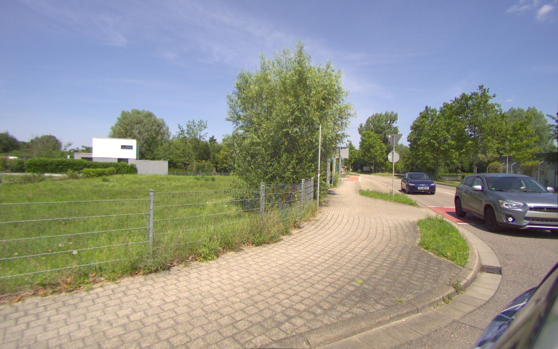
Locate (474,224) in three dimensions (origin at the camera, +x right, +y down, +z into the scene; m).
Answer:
(6.23, 1.59, 9.02)

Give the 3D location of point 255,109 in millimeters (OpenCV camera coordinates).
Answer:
(-906, -2710, 13168)

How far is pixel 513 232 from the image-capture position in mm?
7774

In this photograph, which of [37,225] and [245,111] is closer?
[37,225]

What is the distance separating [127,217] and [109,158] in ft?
167

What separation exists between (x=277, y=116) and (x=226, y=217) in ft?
14.8

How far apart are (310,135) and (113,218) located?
28.7ft

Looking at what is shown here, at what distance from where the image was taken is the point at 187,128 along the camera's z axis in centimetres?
7168

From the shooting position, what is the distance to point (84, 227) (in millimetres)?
9411

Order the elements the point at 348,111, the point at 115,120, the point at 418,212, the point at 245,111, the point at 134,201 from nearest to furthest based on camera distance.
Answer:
the point at 418,212 < the point at 245,111 < the point at 348,111 < the point at 134,201 < the point at 115,120

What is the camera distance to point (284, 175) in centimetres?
1081

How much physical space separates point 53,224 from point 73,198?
934 centimetres

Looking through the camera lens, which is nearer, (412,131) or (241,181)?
(241,181)

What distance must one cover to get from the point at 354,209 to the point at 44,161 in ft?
183

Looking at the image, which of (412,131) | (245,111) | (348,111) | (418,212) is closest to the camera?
(418,212)

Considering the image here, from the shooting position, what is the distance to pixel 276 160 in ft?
35.6

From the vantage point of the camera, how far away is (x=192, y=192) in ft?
82.0

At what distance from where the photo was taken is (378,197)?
1561 centimetres

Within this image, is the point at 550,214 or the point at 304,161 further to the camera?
the point at 304,161

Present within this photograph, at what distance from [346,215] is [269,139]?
459 centimetres

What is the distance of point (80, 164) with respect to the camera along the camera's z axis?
165ft

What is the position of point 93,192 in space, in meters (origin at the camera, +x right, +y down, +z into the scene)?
(-14.00, 1.60, 22.20)

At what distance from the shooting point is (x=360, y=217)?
28.6 feet
